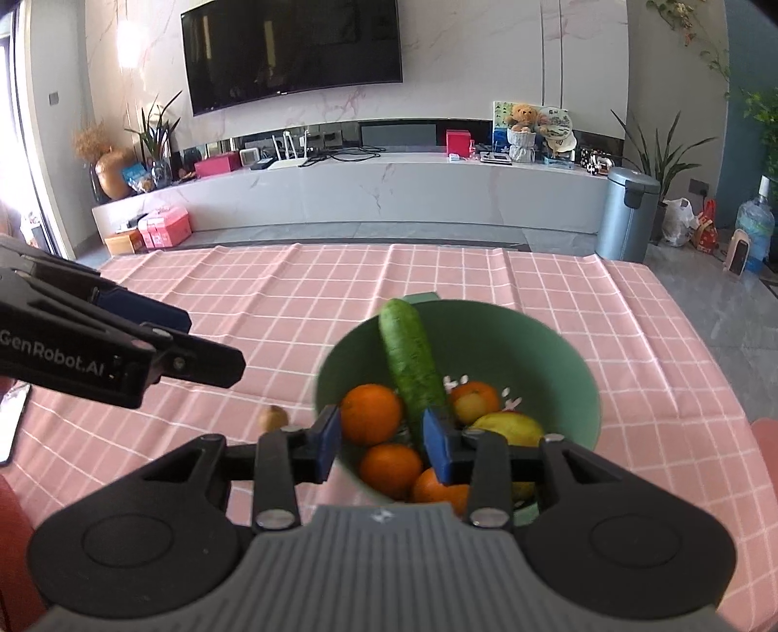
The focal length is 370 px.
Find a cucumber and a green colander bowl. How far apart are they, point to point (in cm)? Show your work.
Cucumber: pixel (411, 358), depth ~ 25.8 cm
Green colander bowl: pixel (545, 336), depth ~ 27.1 cm
Gap across the image ~ 11.0 cm
Depth gap = 27.1 - 25.8 = 1.3 cm
Distance = sqrt(gap across the image**2 + depth gap**2) = sqrt(11.0**2 + 1.3**2) = 11.1 cm
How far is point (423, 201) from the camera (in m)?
1.65
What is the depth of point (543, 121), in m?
1.46
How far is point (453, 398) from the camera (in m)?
0.27
